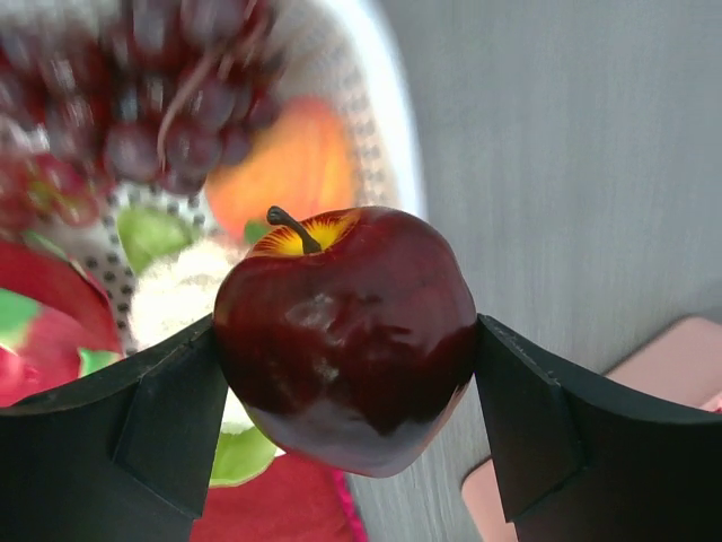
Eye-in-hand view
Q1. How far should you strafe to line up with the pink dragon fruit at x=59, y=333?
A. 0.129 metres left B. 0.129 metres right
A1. A

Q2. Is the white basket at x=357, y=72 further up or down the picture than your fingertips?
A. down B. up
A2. B

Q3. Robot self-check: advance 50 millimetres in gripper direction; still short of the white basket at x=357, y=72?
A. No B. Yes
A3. B

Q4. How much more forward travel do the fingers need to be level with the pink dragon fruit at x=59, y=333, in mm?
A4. 18 millimetres

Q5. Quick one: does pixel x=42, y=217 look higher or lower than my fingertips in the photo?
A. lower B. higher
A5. B

